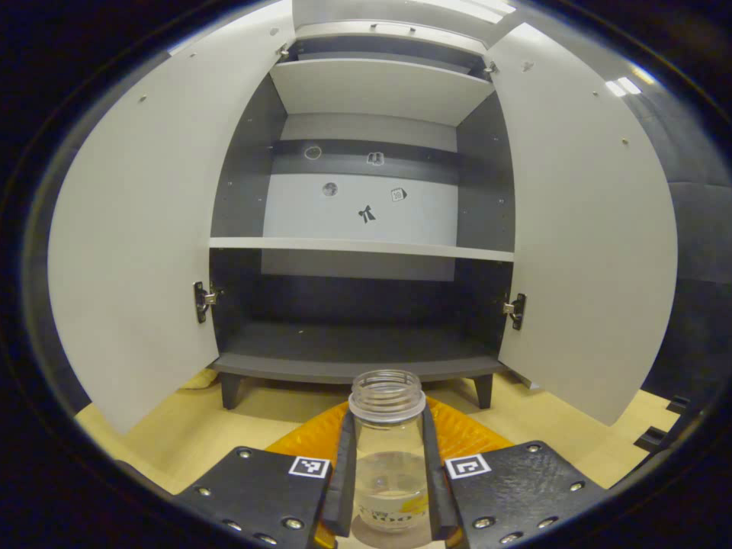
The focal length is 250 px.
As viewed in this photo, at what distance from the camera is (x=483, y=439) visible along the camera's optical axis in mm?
80

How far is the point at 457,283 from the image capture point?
59.1 centimetres

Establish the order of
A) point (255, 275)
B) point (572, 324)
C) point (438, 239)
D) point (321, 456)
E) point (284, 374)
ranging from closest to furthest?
point (321, 456)
point (572, 324)
point (284, 374)
point (255, 275)
point (438, 239)

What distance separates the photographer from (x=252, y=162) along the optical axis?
442 millimetres

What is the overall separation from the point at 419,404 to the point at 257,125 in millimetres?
599

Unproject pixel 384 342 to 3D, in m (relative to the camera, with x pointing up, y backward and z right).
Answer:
(-0.160, -0.484, 0.037)

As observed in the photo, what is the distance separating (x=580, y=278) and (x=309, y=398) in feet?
1.698

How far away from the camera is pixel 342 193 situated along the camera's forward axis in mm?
601

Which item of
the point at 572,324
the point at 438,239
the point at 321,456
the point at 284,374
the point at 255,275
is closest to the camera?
the point at 321,456

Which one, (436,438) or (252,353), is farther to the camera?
(252,353)

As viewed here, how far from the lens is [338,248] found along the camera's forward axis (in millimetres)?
312

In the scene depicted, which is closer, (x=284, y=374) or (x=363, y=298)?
(x=284, y=374)

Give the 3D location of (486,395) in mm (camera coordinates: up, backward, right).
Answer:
(-269, -378, 230)

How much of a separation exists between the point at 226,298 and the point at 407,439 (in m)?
0.411

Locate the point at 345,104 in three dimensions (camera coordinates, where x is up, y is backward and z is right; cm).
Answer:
(54.2, -52.8, -7.0)

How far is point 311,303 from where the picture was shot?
1.966ft

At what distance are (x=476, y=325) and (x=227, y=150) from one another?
0.625 m

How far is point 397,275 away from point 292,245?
1.143ft

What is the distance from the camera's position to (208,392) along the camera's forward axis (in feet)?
1.251

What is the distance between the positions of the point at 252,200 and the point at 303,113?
1.199 ft

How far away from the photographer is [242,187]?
421 mm

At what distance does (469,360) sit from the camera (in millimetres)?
393

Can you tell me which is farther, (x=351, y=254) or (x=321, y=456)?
(x=351, y=254)
